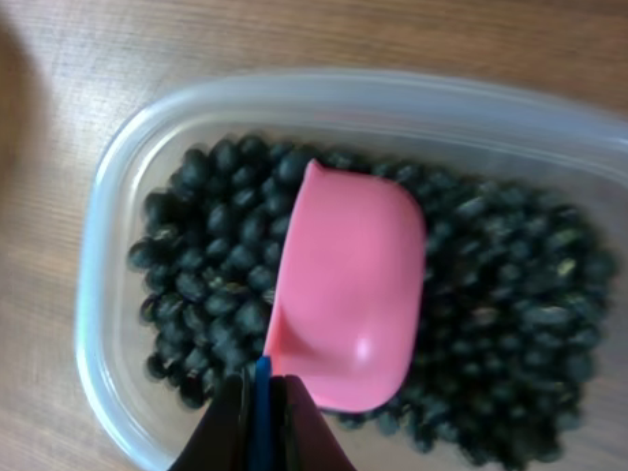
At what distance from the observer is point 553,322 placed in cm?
13.7

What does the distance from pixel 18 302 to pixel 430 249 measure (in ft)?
0.679

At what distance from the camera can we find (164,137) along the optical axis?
0.630ft

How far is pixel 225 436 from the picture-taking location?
0.213 feet

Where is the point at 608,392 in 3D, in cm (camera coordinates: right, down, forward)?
(10.5, 5.6, 17.0)

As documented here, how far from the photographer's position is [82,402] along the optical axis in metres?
0.215

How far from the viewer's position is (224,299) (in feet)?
0.484

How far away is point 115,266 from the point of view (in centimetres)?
20.3

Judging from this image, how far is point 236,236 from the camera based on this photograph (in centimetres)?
14.9

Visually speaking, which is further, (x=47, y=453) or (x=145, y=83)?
(x=47, y=453)

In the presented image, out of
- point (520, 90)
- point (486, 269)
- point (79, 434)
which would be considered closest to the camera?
point (486, 269)

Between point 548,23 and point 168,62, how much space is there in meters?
0.146

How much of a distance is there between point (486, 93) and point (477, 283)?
0.071 m

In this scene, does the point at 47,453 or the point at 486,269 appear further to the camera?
the point at 47,453

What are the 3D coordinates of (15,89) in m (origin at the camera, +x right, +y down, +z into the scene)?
(-0.148, -0.072, 0.203)

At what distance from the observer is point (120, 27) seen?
189 mm

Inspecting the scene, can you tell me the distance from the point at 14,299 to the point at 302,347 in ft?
0.597

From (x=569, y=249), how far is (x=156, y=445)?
195 millimetres

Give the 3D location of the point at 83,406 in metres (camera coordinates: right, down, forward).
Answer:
(-0.118, 0.088, 0.215)

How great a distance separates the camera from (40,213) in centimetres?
20.7

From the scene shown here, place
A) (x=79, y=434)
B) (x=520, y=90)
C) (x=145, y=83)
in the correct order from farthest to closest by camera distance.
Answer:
(x=79, y=434), (x=145, y=83), (x=520, y=90)

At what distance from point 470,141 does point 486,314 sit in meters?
0.065
